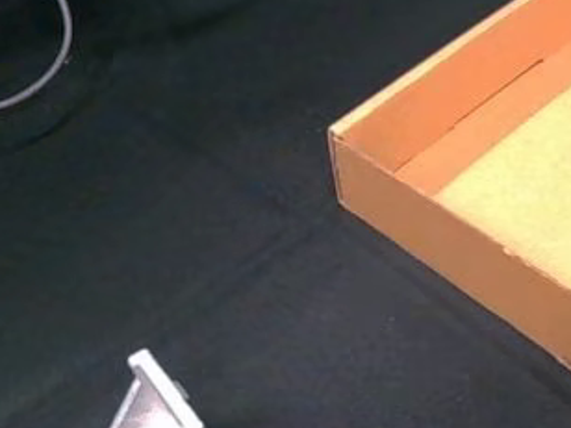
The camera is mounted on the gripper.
Q: Please tell me whether the surface at (x=258, y=152) or the surface at (x=110, y=380) is farther from the camera.
A: The surface at (x=258, y=152) is the more distant one.
Q: What distance is the surface at (x=521, y=339) from the camera at, in millimeters?
A: Estimated at 252 mm.
Q: The surface at (x=382, y=399) vs the surface at (x=534, y=84): is the first one nearer the camera? (Y/N)
A: Y
